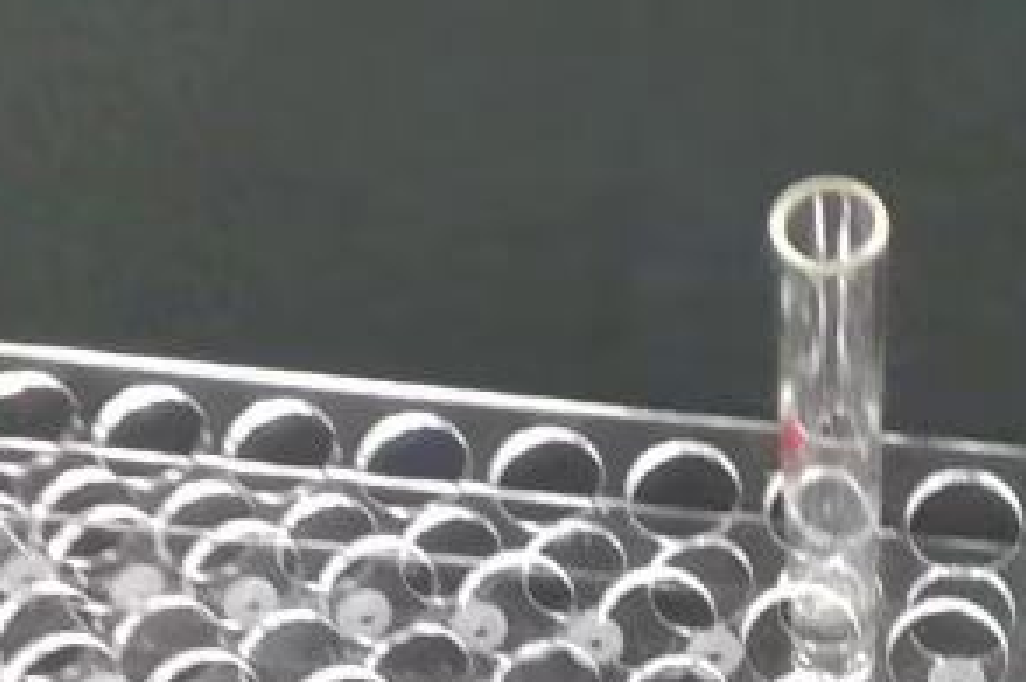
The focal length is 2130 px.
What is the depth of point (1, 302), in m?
0.486
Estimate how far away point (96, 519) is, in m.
0.417
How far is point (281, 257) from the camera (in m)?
0.487
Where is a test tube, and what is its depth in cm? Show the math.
Pixel: (831, 222)
Endpoints: (782, 426), (880, 426)
Size in pixels = 880 - 782 = 98 px
Physical size: about 1.5 cm
Depth = focal length * physical size / size in pixels = 2130 * 1.5 / 98 = 32.6 cm
